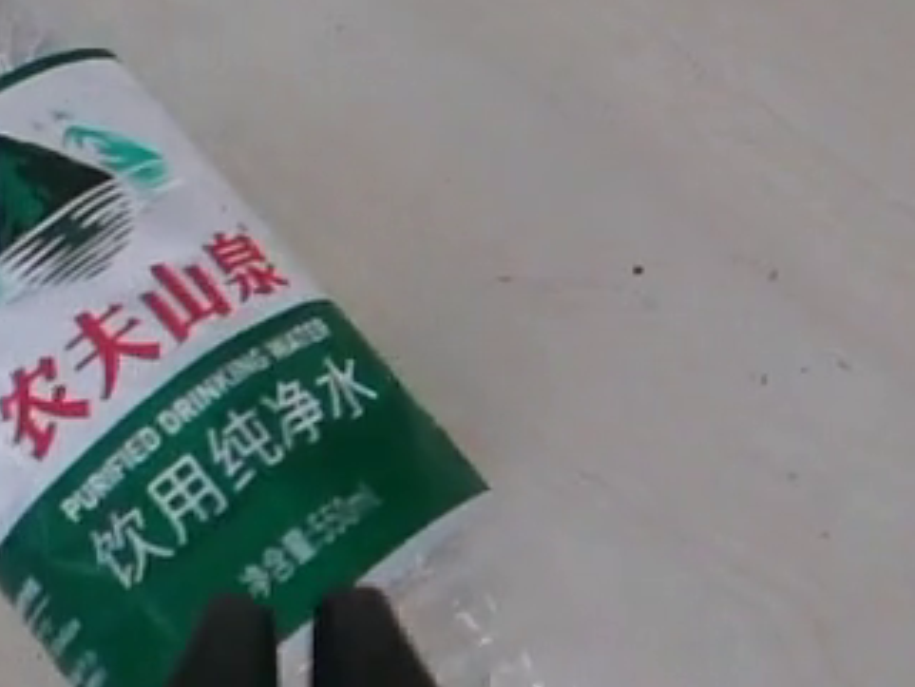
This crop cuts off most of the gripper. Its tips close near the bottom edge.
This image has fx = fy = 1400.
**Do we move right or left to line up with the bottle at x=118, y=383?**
Left.

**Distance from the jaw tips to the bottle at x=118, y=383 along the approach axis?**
Approx. 7.5 cm.

